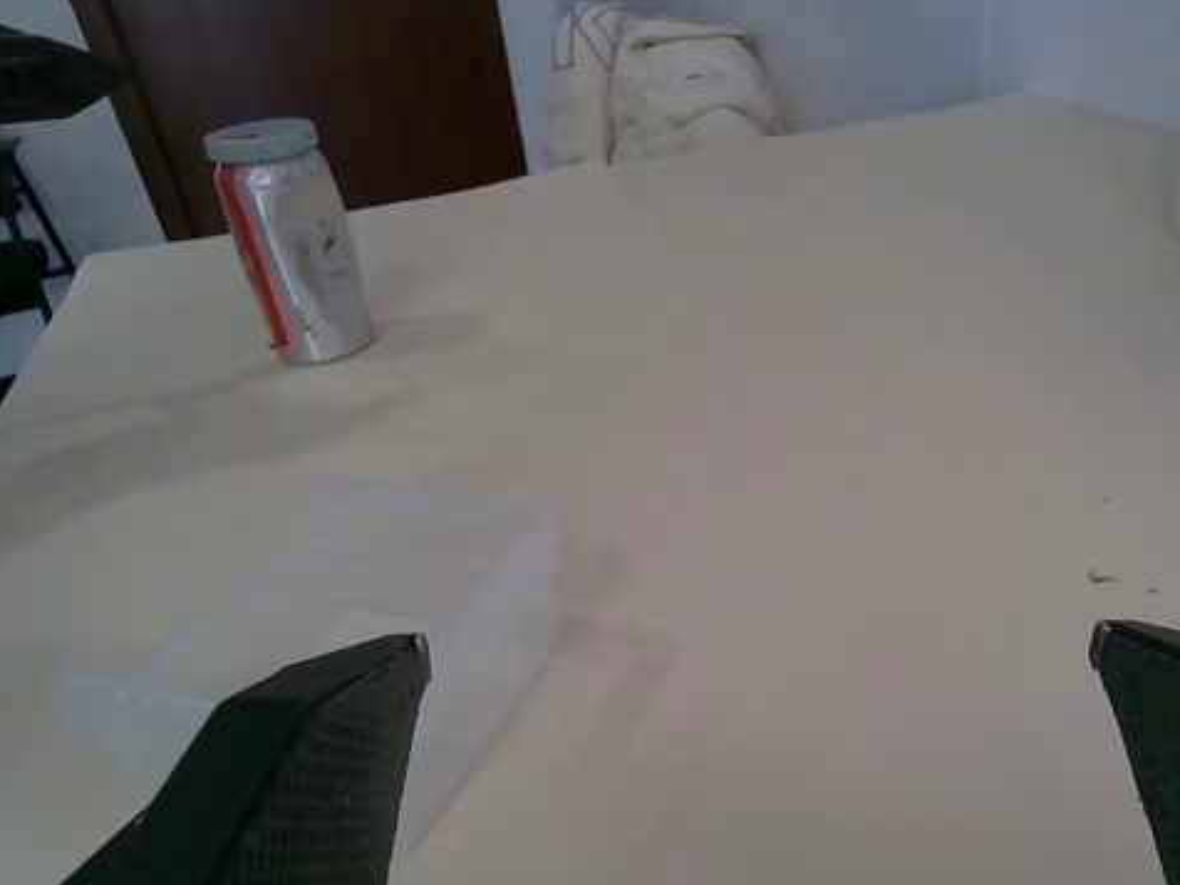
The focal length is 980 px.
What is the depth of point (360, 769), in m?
0.083
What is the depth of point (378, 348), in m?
0.525
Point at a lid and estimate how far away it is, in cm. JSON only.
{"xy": [264, 140], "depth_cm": 46.5}
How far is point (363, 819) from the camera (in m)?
0.083
